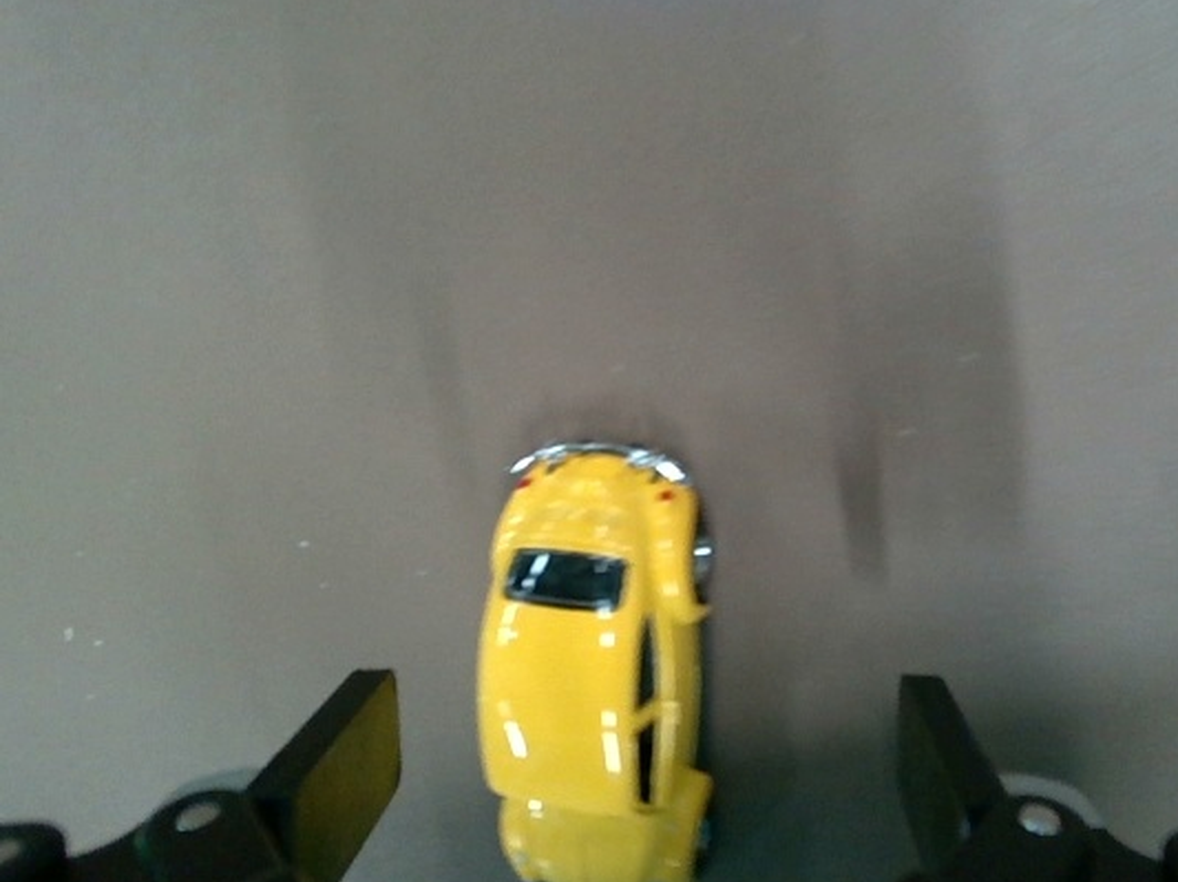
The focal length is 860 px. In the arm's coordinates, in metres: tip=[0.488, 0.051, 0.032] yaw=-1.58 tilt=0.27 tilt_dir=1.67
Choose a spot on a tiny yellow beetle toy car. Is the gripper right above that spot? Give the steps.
Tiny yellow beetle toy car: at (600, 679)
Spot straight below the gripper: (681, 656)
Error right in the image ≈ -0.013 m
Error up in the image ≈ 0.000 m
Image right, in the arm's axes = (cos(yaw), sin(yaw)) = (cos(-1.58), sin(-1.58)) = (-0.009, -1.000)
Image up, in the arm's axes = (-sin(yaw), cos(yaw)) = (1.000, -0.009)
Move = error right × image right + error up × image up = -0.013 × (-0.009, -1.000) + 0.000 × (1.000, -0.009) = (0.000, 0.013) m
Goal = tip + move = (0.488, 0.051) + (0.000, 0.013) = (0.488, 0.064) m
Length of the move = √(0.000² + 0.013²) = 0.013 m
Lined up (within 0.02 m)? 0.013 < 0.02, so yes
